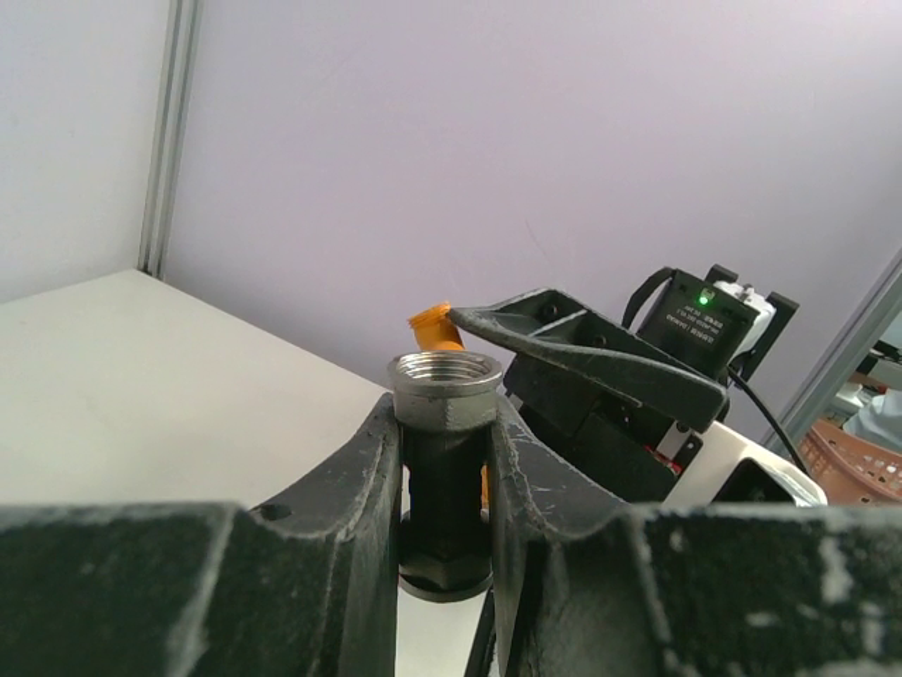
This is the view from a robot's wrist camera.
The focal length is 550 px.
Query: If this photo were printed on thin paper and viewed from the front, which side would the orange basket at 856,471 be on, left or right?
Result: right
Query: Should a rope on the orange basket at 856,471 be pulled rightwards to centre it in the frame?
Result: no
